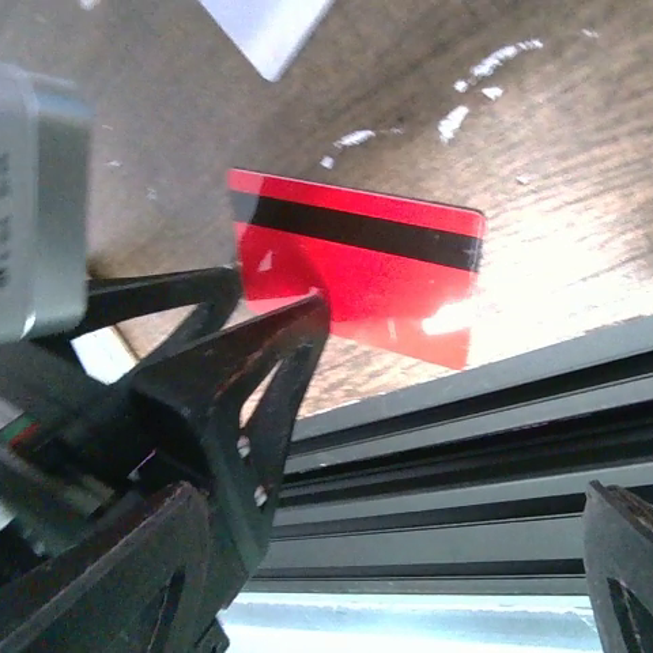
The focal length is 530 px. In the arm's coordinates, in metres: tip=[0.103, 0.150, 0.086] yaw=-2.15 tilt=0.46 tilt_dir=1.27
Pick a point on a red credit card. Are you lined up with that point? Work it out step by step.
Red credit card: pixel (392, 261)
Going straight down, the gripper lands at: (513, 314)
Offset right in the image ≈ -0.038 m
Offset up in the image ≈ 0.009 m
Image right, in the arm's axes = (cos(yaw), sin(yaw)) = (cos(-2.15), sin(-2.15)) = (-0.547, -0.837)
Image up, in the arm's axes = (-sin(yaw), cos(yaw)) = (0.837, -0.547)
Move = offset right × image right + offset up × image up = -0.038 × (-0.547, -0.837) + 0.009 × (0.837, -0.547) = (0.028, 0.027) m
New position = tip + move = (0.103, 0.150) + (0.028, 0.027) = (0.131, 0.177) m
Length of the move = √(0.028² + 0.027²) = 0.039 m
Lined up (within 0.02 m)? 0.039 ≥ 0.02, so no
